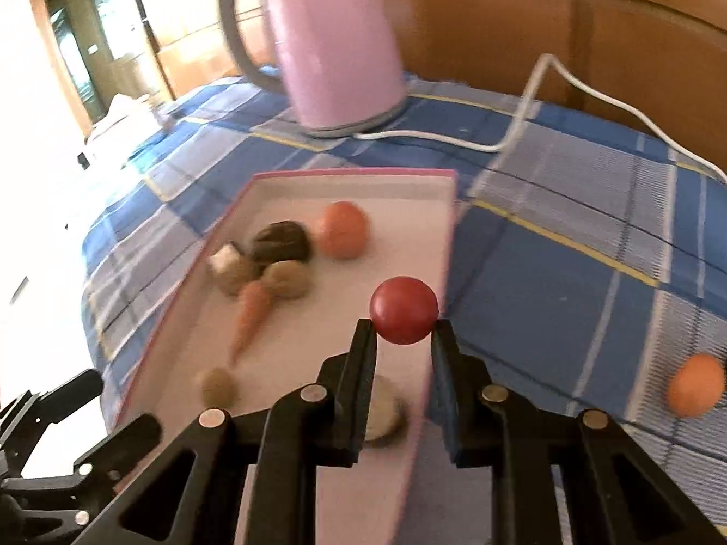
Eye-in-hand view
Looking at the picture, what's the actual width of the small red tomato at (402, 307)?
=> 23 millimetres
Which sits further from the lens, the pink electric kettle at (333, 37) or the small red tomato at (402, 307)?
=> the pink electric kettle
